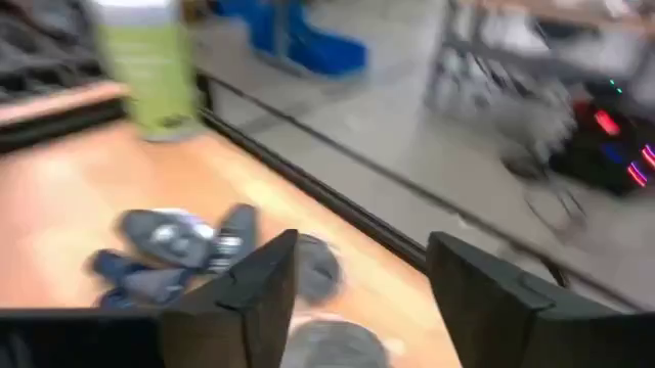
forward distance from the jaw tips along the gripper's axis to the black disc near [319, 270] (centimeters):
21.7
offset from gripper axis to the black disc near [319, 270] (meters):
0.021 left, then 0.161 down
